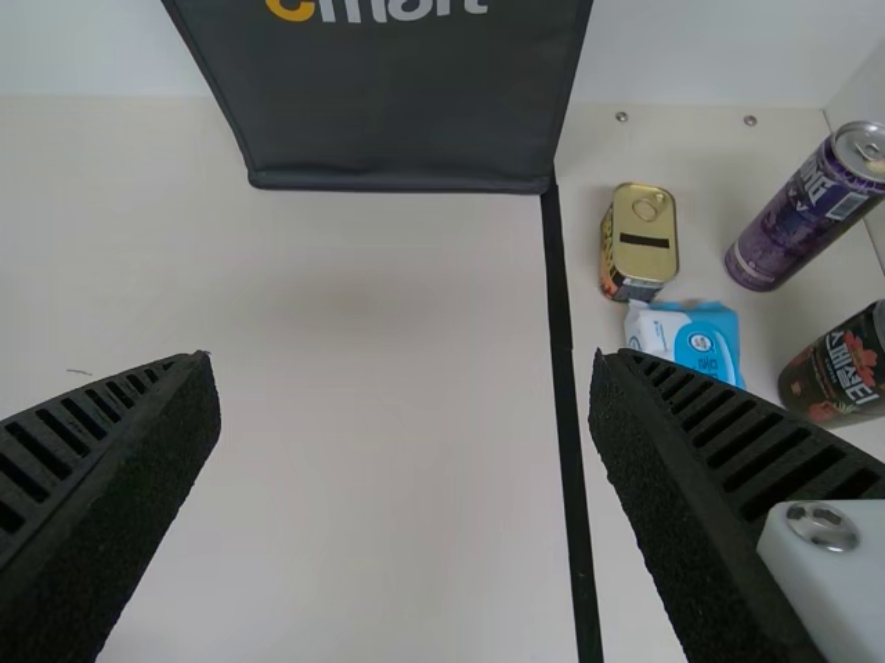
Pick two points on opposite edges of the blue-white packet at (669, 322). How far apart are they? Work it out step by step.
True size ≈ 9.0 cm
Edge pixels: (628, 308), (739, 348)
Size in pixels = √((739 - 628)² + (348 - 308)²) = 118 px
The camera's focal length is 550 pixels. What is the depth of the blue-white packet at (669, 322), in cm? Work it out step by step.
Depth = focal length × true size / size in pixels = 550 × 9.0 / 118 = 41.9 cm
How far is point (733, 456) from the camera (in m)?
0.080
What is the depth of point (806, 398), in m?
0.425
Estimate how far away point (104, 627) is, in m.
0.073
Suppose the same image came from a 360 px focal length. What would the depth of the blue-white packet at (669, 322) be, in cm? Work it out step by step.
Depth = focal length × true size / size in pixels = 360 × 9.0 / 118 = 27.5 cm
